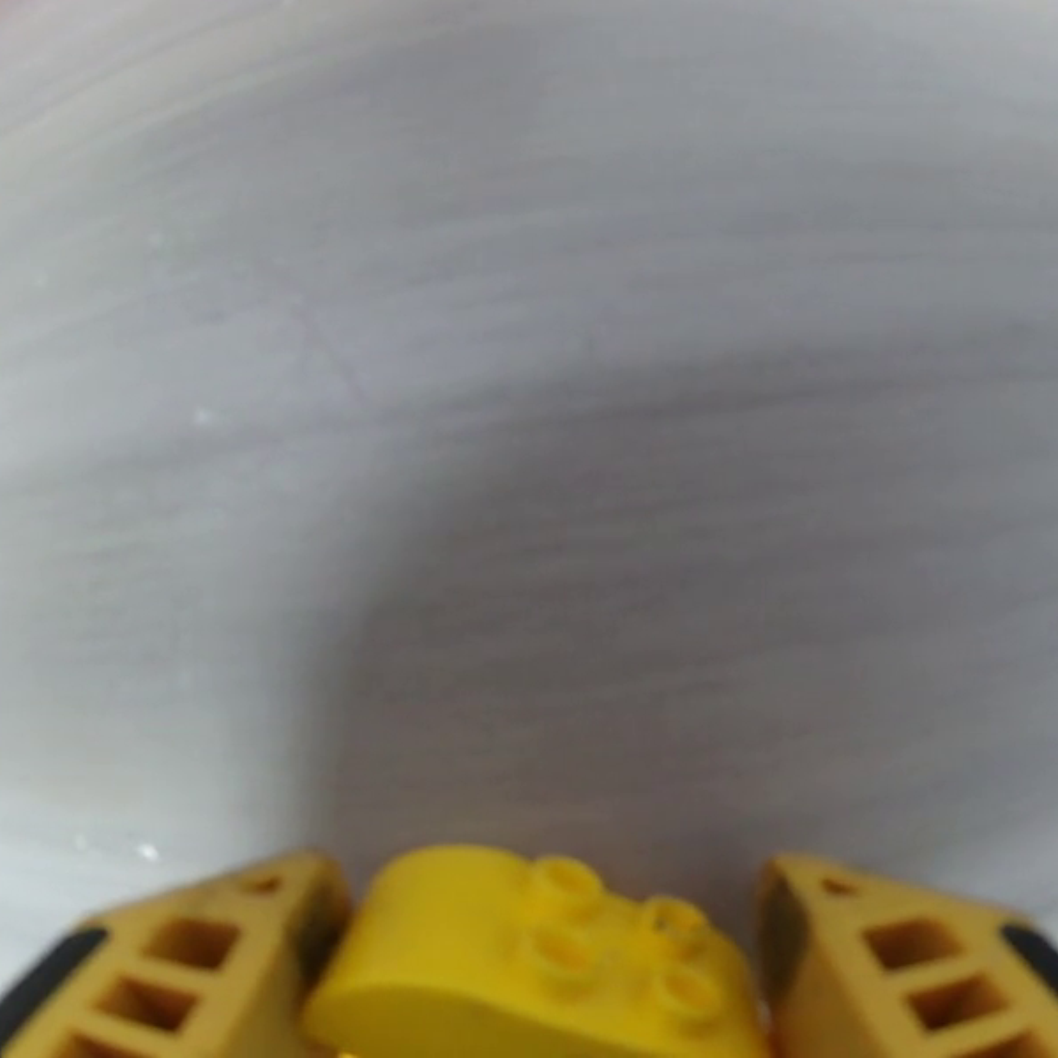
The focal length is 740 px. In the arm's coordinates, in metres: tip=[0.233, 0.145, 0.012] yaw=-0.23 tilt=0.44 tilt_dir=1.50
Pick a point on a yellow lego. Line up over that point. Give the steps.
Yellow lego: at (476, 951)
Where the gripper would land: (578, 892)
Error right in the picture ≈ -0.010 m
Error up in the picture ≈ 0.006 m, ignoring height (the point only appears below the landing spot because of the viewpoint)
Picture right, in the arm's axes = (cos(yaw), sin(yaw)) = (cos(-0.23), sin(-0.23)) = (0.974, -0.228)
Picture up, in the arm's axes = (-sin(yaw), cos(yaw)) = (0.228, 0.974)
Move = error right × picture right + error up × picture up = -0.010 × (0.974, -0.228) + 0.006 × (0.228, 0.974) = (-0.008, 0.008) m
New position = tip + move = (0.233, 0.145) + (-0.008, 0.008) = (0.225, 0.153) m
Length of the move = √((-0.008)² + 0.008²) = 0.011 m
Lined up already (within 0.02 m)? 0.011 < 0.02, so yes
